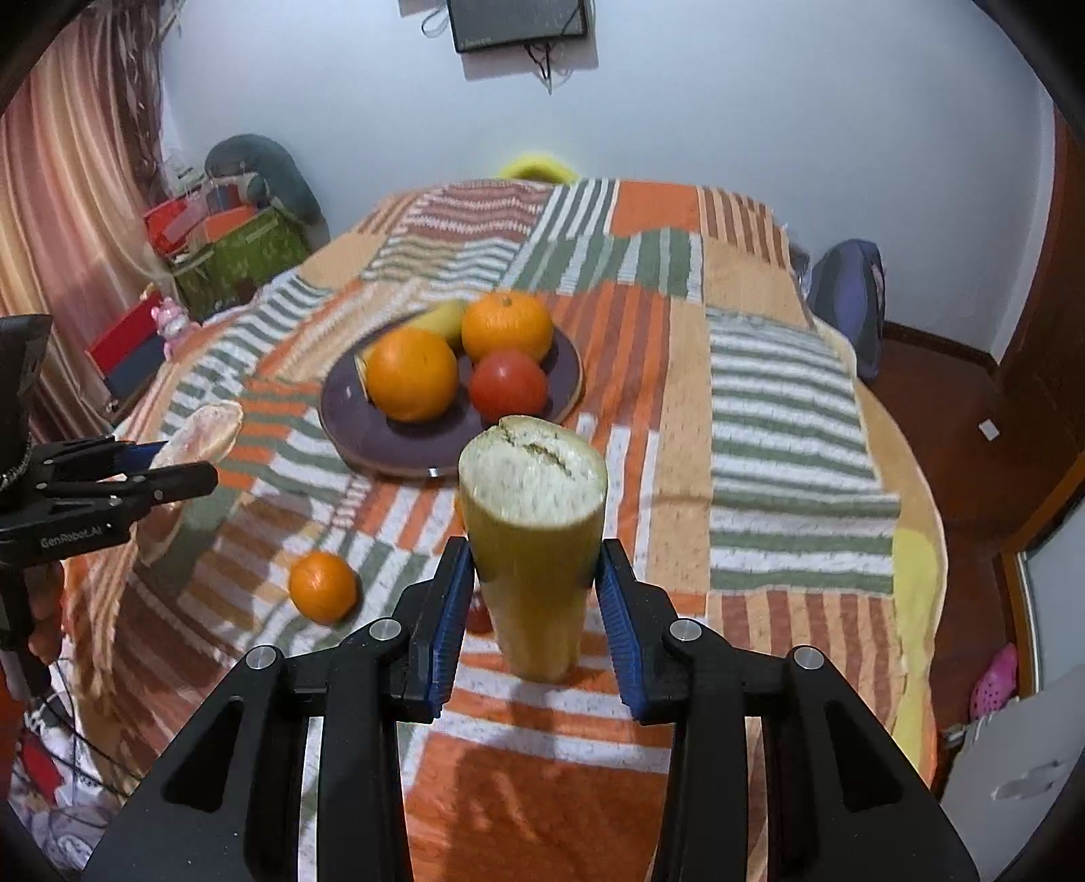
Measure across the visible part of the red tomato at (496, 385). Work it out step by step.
Real size ≈ 4.9 cm
Opposite edges: (469, 391), (546, 377)
Size in pixels = √((546 - 469)² + (391 - 377)²) = 78 px
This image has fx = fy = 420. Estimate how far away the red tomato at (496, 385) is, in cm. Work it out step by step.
Distance = focal length × real size / size in pixels = 420 × 4.9 / 78 = 26.4 cm
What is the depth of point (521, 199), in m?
0.546
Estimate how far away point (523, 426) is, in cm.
10.4
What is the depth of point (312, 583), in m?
0.177
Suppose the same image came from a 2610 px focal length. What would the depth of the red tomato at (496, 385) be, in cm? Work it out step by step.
Distance = focal length × real size / size in pixels = 2610 × 4.9 / 78 = 164.0 cm
